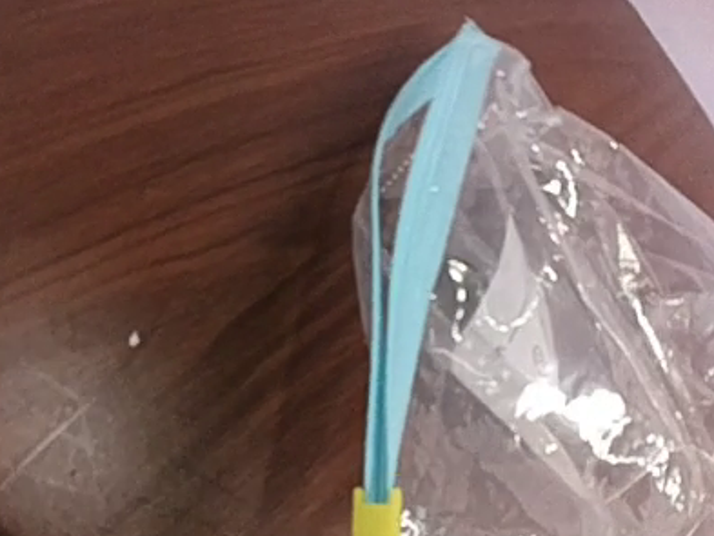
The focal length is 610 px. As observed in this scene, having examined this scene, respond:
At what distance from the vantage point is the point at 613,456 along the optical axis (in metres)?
0.179

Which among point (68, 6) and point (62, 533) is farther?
point (68, 6)

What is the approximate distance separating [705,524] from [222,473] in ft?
0.587

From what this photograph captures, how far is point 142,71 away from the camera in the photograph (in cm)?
15.7

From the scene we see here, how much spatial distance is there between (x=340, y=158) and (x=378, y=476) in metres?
0.110

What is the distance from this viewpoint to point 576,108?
0.283 m

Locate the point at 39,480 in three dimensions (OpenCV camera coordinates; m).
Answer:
(-0.064, 0.042, 0.106)

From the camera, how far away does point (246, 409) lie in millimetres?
137

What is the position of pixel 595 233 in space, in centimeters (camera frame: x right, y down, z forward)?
(9.3, -1.4, 22.8)

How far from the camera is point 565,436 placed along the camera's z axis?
0.569ft

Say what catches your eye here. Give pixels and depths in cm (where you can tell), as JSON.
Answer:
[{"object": "yellow slider", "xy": [375, 535], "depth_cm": 8.8}, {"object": "clear zip-top bag", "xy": [591, 382]}]

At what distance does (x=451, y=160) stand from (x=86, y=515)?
112 millimetres

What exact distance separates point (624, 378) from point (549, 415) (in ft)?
0.131

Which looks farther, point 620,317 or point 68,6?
point 620,317

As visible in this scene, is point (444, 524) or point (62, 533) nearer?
point (62, 533)

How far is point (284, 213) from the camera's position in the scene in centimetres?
16.4

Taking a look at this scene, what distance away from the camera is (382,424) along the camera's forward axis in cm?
10.2

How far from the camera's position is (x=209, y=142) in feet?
0.523
